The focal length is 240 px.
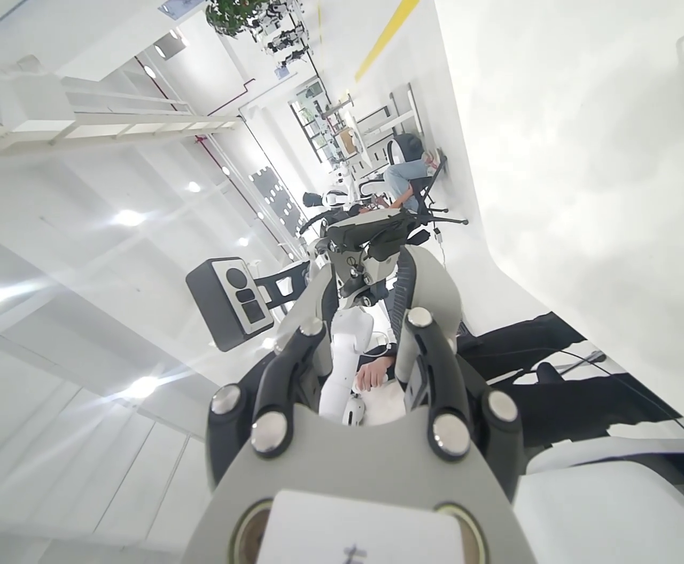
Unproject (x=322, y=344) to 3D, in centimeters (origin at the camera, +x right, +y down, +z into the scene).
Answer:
(-1.4, 2.9, 8.5)

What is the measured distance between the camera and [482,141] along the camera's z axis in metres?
0.377

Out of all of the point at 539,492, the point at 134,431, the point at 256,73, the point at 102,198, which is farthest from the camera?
the point at 256,73

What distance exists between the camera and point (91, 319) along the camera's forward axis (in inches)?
123.84

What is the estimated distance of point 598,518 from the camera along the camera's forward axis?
278 mm

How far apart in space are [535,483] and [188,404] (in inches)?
190.81

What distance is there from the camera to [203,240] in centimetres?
485.9

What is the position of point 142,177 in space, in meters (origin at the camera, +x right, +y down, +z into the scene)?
(-4.113, -1.616, 4.443)

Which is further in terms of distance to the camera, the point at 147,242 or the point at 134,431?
the point at 147,242

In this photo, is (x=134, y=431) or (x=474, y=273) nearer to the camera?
(x=474, y=273)

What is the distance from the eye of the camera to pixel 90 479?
2.815 meters

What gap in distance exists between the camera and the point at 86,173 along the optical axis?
12.382ft

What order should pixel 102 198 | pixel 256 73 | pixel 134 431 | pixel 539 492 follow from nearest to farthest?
pixel 539 492, pixel 134 431, pixel 102 198, pixel 256 73

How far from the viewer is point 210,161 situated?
6039mm

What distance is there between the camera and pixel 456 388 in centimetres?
6.8

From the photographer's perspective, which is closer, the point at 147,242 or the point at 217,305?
the point at 217,305

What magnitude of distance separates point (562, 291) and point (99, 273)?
16.321 feet

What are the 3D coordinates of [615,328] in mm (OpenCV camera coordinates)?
(308, 79, 291)

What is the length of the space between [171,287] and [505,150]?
5.104 meters

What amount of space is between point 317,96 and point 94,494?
7.764 meters

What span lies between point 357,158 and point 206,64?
5.126m

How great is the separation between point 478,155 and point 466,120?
0.200 feet

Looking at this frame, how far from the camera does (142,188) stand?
14.296 feet
